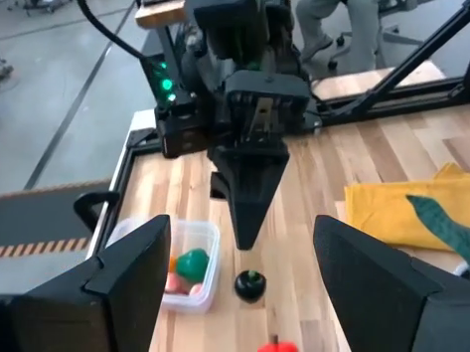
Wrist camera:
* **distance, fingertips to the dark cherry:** 36cm.
